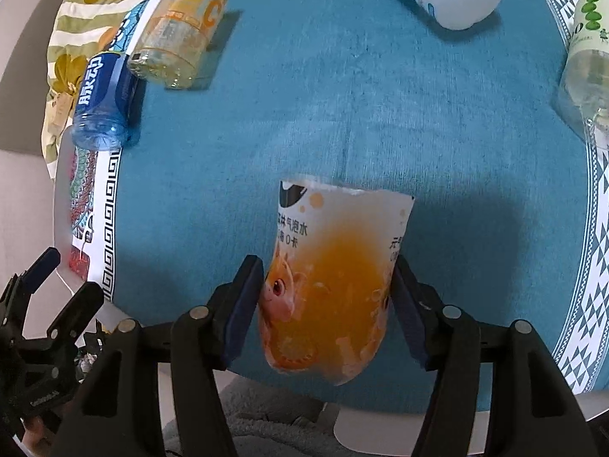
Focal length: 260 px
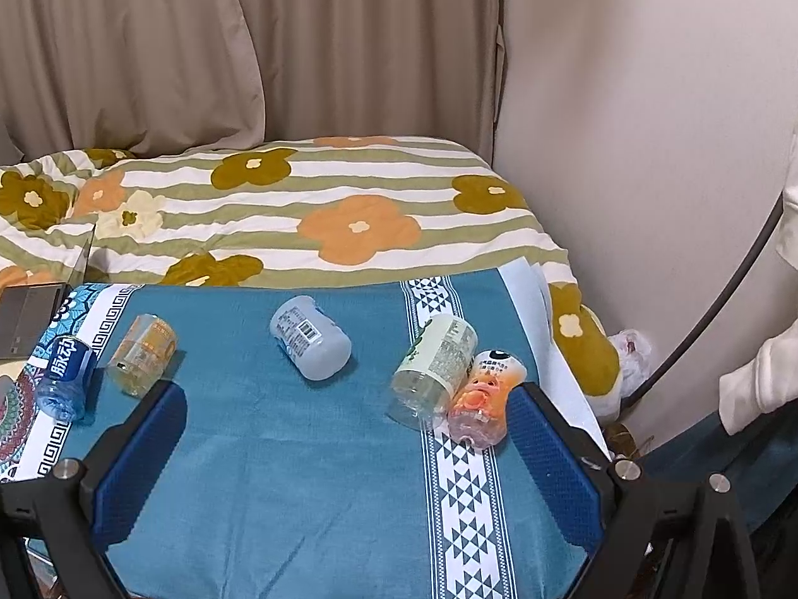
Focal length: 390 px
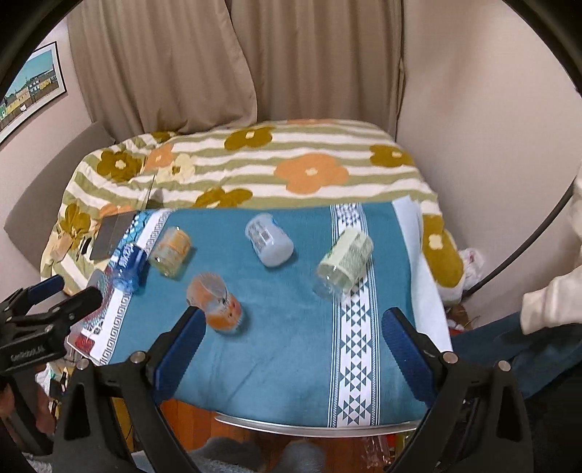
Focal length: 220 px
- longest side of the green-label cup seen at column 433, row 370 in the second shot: 0.12 m
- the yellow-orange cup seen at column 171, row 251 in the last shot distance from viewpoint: 0.37 m
